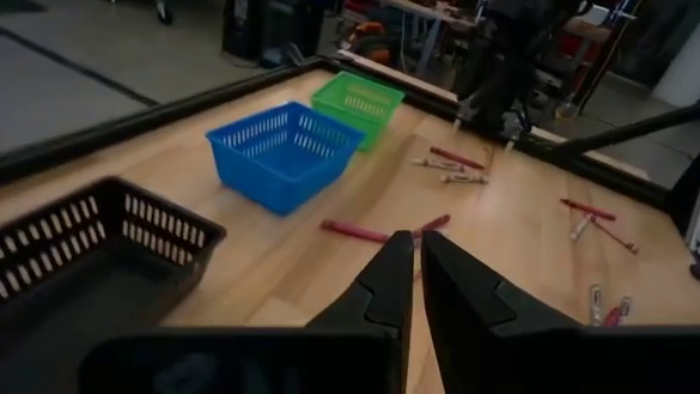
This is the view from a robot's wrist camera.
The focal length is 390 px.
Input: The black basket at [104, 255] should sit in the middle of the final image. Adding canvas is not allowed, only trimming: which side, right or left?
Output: right
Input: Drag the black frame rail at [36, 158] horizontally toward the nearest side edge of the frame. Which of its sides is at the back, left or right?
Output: right
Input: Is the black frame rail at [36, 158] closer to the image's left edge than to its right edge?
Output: yes
